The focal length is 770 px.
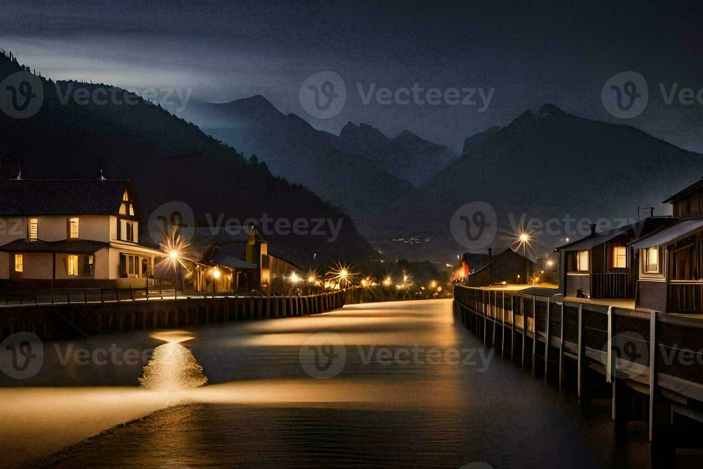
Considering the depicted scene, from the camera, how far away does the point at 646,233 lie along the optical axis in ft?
123

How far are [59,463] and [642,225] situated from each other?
3105 centimetres

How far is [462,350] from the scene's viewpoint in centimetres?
4291

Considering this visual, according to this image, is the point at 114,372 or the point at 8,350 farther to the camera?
the point at 8,350

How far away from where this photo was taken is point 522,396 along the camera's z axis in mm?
24420

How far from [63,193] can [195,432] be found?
173ft

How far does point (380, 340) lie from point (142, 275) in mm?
27971

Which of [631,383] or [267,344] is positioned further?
[267,344]

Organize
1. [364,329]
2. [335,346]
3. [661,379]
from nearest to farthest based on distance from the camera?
[661,379]
[335,346]
[364,329]

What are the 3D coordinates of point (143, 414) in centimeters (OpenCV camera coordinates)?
(-558, 482, 2063)

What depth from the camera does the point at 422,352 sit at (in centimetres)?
4207

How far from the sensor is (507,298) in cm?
3457

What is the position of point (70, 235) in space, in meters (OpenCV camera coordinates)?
(-23.14, 0.13, 63.69)

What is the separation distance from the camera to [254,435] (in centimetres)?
1747

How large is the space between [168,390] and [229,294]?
51.7 metres

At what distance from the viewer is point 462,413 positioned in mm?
21810

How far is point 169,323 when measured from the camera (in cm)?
5364

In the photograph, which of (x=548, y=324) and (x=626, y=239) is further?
(x=626, y=239)

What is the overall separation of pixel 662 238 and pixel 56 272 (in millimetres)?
47450

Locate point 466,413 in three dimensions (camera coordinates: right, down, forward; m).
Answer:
(3.27, 5.09, 21.79)

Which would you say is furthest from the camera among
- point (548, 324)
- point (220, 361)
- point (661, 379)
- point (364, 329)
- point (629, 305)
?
point (364, 329)

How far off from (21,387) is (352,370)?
41.7ft

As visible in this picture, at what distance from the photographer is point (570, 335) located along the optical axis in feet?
67.6
